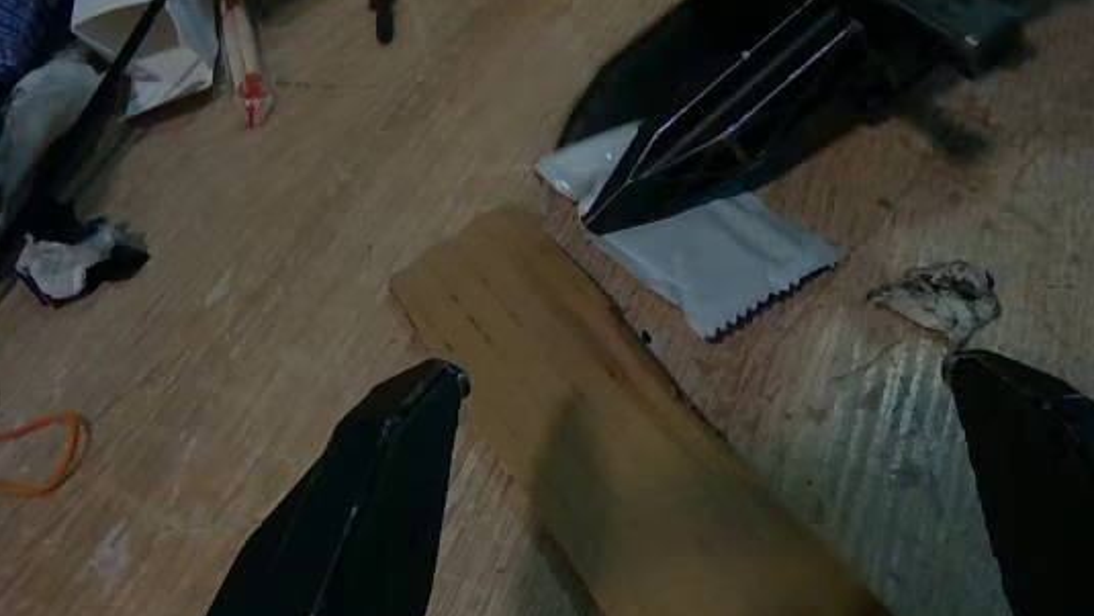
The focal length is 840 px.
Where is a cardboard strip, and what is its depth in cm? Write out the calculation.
Position in the image: (626, 451)
Opposite edges: (591, 603), (745, 464)
Size in the image = √((745 - 591)² + (603 - 464)²) = 207 px
Actual size ≈ 3.9 cm
Distance from the camera = focal length × actual size / size in the image = 840 × 3.9 / 207 = 15.8 cm
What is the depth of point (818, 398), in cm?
17.5
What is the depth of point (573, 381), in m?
0.18
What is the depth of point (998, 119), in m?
0.22
